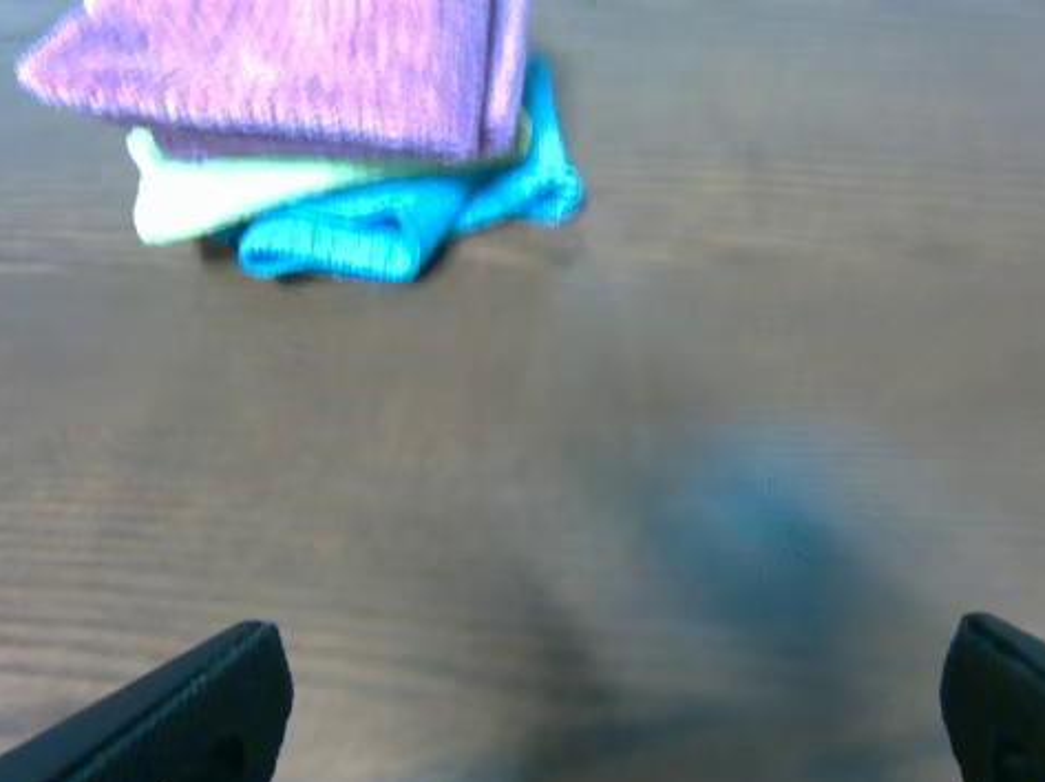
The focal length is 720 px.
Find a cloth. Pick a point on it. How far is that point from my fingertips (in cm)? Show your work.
Where the fingertips would meet: at (595, 653), depth ≈ 9.5 cm
Cloth: at (354, 78), depth ≈ 24.4 cm
Forward = object depth - fingertip depth = 24.4 - 9.5 = 14.9 cm
Right of the fingertips ≈ -8.4 cm
Down from the fingertips ≈ -14.3 cm
Straight-line distance = √(forward² + right² + down²) = √(14.9² + (-8.4)² + (-14.3)²) = 22.3 cm
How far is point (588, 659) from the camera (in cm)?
20.9
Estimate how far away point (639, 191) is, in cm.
33.6
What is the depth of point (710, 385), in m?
0.267
